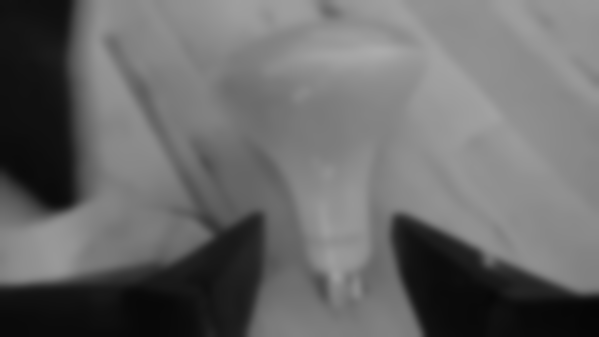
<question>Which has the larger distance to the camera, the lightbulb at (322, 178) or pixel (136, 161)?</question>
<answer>Pixel (136, 161)</answer>
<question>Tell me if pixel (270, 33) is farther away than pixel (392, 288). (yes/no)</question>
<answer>Yes</answer>
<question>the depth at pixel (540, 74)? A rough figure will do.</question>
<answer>7 inches</answer>
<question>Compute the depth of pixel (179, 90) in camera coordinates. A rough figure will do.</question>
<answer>7 inches</answer>
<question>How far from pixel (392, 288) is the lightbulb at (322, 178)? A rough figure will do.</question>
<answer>3 inches</answer>
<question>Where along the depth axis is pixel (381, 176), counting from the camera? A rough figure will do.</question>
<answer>7 inches</answer>
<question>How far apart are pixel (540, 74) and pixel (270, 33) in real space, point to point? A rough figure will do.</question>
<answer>6 inches</answer>
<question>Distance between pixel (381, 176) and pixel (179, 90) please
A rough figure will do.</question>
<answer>5 inches</answer>
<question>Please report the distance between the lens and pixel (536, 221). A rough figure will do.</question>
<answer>6 inches</answer>
